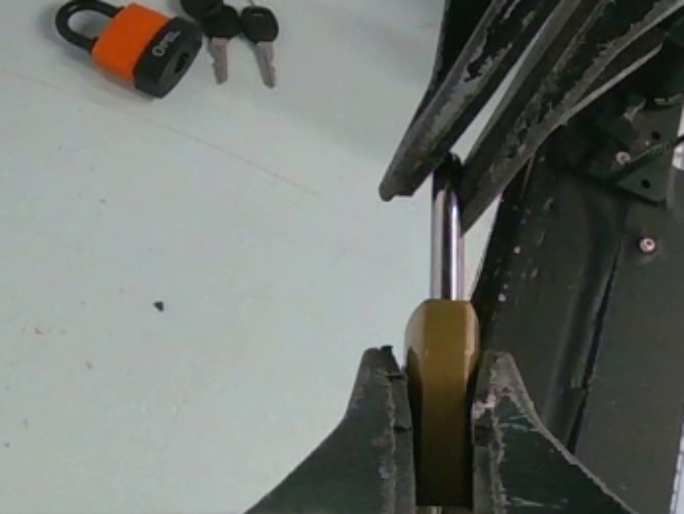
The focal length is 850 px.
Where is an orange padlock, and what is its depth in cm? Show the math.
Location: (145, 48)
Opposite edges: (61, 4), (188, 68)
Size in pixels = √((188 - 61)² + (68 - 4)²) = 142 px
Actual size ≈ 7.6 cm
Depth = focal length · actual size / size in pixels = 850 · 7.6 / 142 = 45.5 cm
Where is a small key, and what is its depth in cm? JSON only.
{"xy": [261, 28], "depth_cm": 49.5}
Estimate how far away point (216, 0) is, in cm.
48.8
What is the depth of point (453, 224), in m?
0.140
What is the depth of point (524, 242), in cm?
48.9
